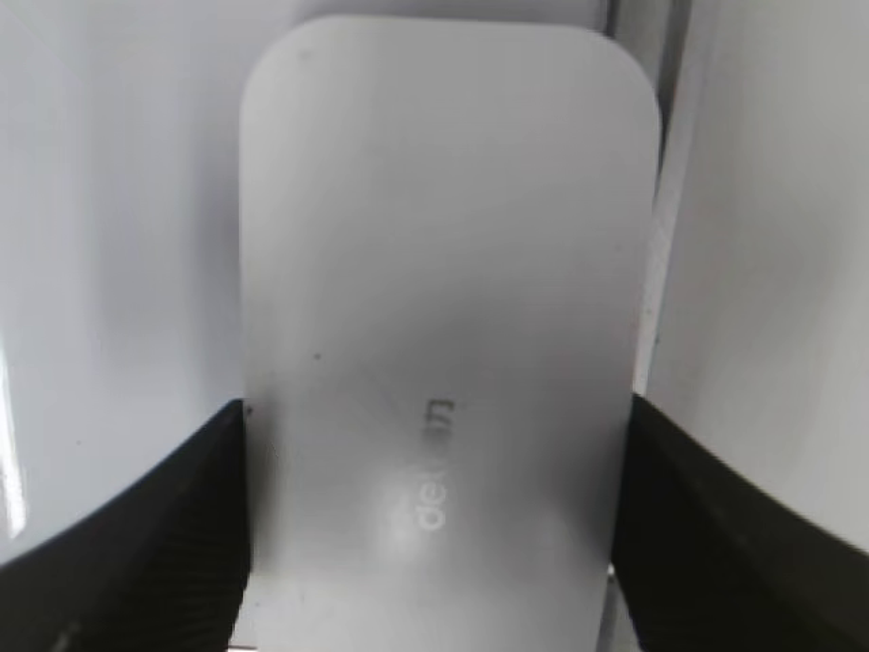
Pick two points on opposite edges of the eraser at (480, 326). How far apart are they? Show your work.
Physical size ~ 5.8 cm
Edges: (245, 326), (636, 326)
Size in the image = 636 - 245 = 391 px
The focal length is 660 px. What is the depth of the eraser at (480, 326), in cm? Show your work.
Depth = focal length * physical size / size in the image = 660 * 5.8 / 391 = 9.8 cm
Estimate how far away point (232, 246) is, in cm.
13.6
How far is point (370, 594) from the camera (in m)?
0.107
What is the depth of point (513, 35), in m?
0.093
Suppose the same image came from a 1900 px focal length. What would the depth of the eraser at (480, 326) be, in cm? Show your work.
Depth = focal length * physical size / size in the image = 1900 * 5.8 / 391 = 28.2 cm
